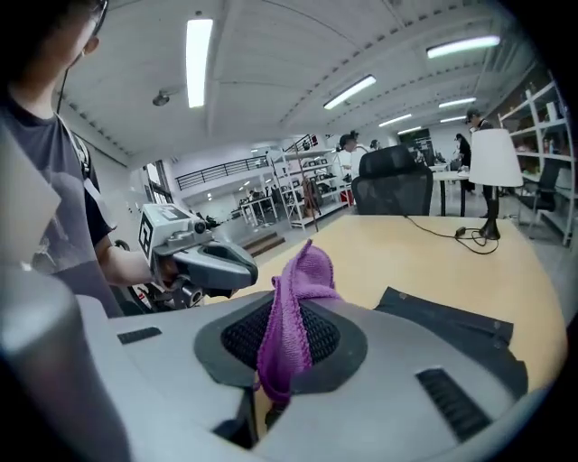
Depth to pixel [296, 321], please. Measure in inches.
about 3.1 inches
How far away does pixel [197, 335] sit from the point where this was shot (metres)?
about 0.045 metres
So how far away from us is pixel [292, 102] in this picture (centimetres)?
about 233.6 centimetres
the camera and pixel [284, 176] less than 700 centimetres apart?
yes
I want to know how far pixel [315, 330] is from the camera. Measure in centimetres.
about 7.1 centimetres
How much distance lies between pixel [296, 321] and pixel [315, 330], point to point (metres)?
about 0.013 metres
